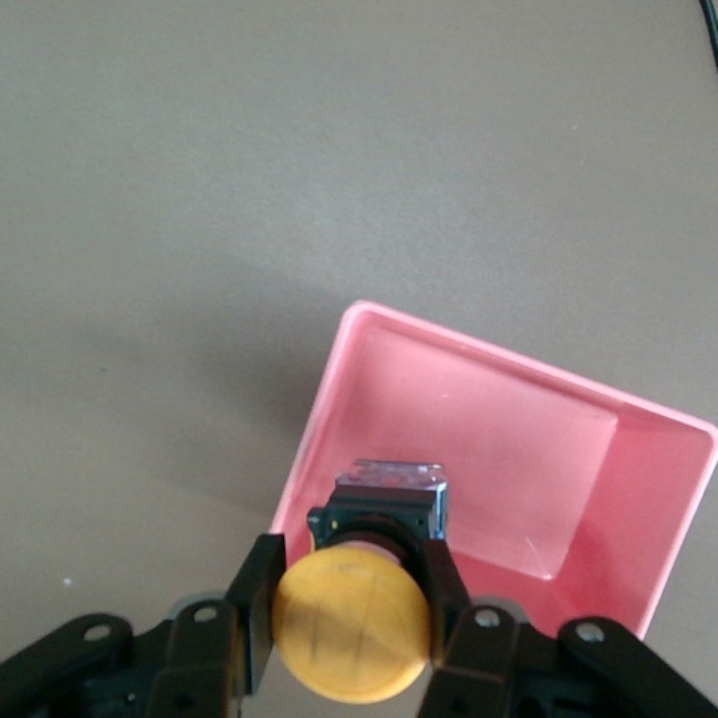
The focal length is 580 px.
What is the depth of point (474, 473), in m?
0.278
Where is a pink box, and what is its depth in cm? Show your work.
Position in the image: (663, 492)
Edge pixels: (306, 425), (677, 551)
Size in the image = sqrt((677 - 306)**2 + (551 - 425)**2) = 392 px
Physical size ~ 14.4 cm
Distance = focal length * physical size / size in the image = 580 * 14.4 / 392 = 21.3 cm
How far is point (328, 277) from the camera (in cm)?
26.9
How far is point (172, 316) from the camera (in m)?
0.269
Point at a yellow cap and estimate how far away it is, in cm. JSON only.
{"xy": [352, 626], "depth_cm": 13.2}
